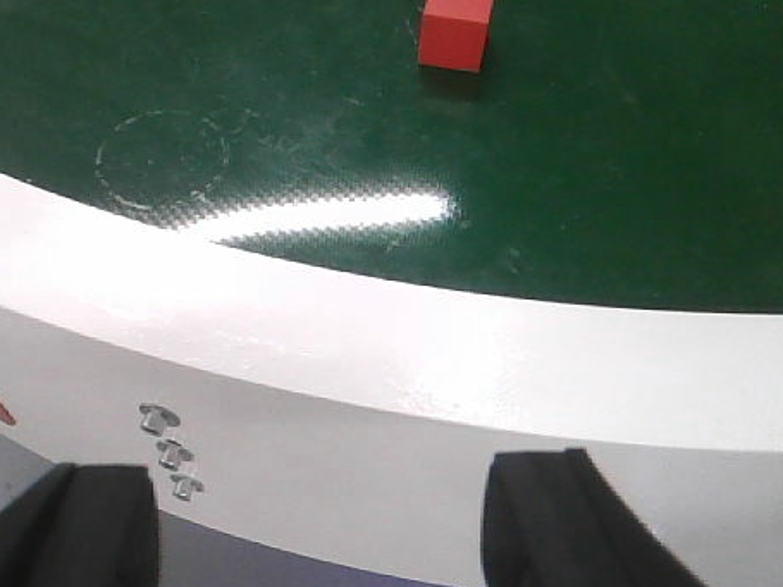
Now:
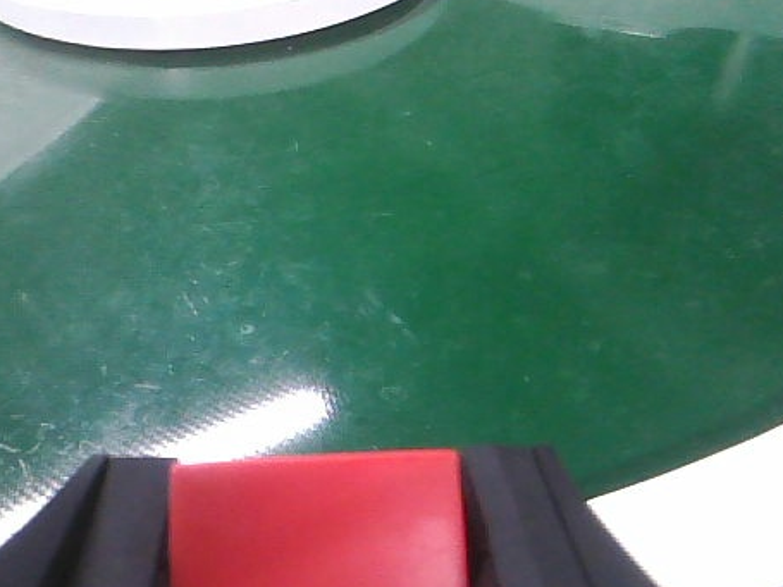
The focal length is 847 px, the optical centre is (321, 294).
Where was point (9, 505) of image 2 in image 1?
[207, 176]
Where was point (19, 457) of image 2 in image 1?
[221, 134]
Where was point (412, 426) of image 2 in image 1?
[617, 206]
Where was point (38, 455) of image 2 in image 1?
[239, 137]
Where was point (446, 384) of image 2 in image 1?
[664, 175]
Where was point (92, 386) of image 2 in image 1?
[299, 87]
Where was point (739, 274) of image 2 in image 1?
out of view
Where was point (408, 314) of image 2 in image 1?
[641, 95]
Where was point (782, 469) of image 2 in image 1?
out of view
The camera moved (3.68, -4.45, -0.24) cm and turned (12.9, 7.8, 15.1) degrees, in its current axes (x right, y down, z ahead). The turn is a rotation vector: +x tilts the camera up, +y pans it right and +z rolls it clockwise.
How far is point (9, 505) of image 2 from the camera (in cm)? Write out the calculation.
In image 1: (207, 176)
Lens distortion: small
Without the rotation = (207, 176) rotated by (-12.9, -7.8, -15.1) degrees = (85, 415)
Shift in y = 415 - 505 = -90 px
Pixels from centre = 415 - 294 = 121 px
Depth = (focal length * move down - pixels from centre * move ahead) / shift = (847 * (-4.45) - 121 * (-0.24)) / (-90) = (-3769.15 - (-29.04)) / (-90) = -3740.11 / (-90) = 41.6 cm
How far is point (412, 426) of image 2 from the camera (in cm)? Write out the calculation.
In image 1: (617, 206)
Lens distortion: small
Without the rotation = (617, 206) rotated by (-12.9, -7.8, -15.1) degrees = (485, 339)
Shift in y = 339 - 426 = -87 px
Pixels from centre = 339 - 294 = 45 px
Depth = (focal length * move down - pixels from centre * move ahead) / shift = (847 * (-4.45) - 45 * (-0.24)) / (-87) = (-3769.15 - (-10.8)) / (-87) = -3758.35 / (-87) = 43.2 cm
